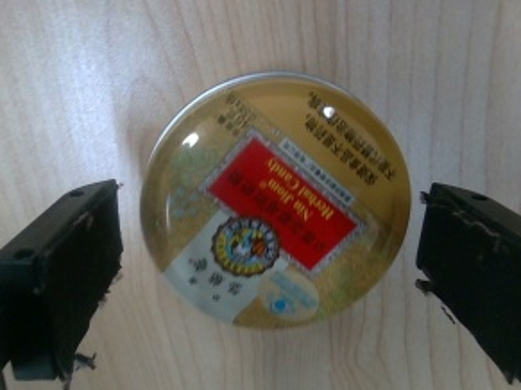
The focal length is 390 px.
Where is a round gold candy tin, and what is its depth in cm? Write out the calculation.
Pixel: (276, 190)
Endpoints: (142, 200), (409, 200)
Span in pixels = 409 - 142 = 267 px
Actual span ≈ 6.1 cm
Depth = focal length * actual span / span in pixels = 390 * 6.1 / 267 = 8.9 cm
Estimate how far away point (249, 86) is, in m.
0.080
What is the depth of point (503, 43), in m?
0.105
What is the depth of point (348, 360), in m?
0.142
